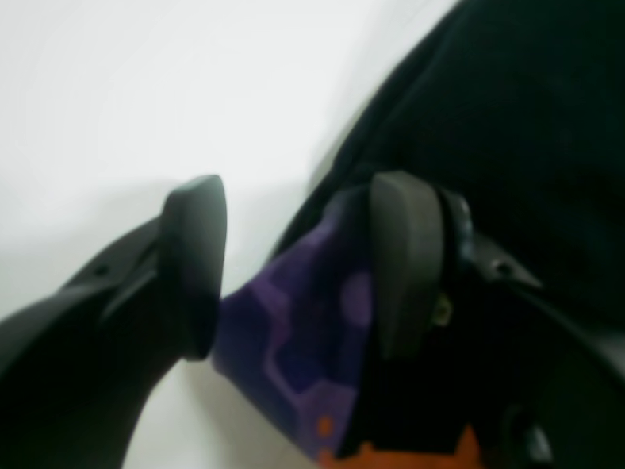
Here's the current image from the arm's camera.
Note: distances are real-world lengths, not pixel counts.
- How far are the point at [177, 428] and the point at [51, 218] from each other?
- Straight line: 7.0 centimeters.
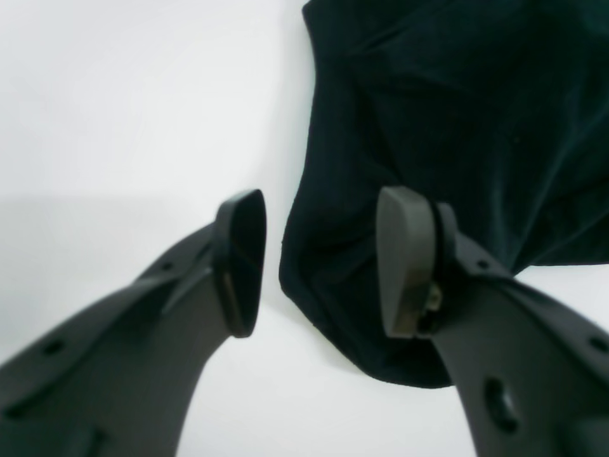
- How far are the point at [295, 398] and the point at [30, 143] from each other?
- Straight line: 21.6 centimeters.
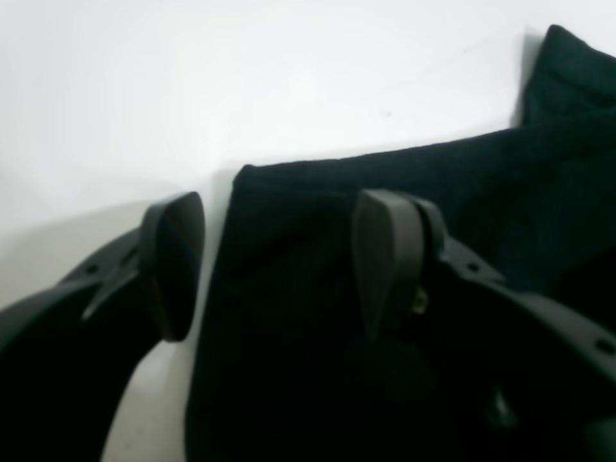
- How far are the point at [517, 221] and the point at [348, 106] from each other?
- Straight line: 7.3 centimeters.
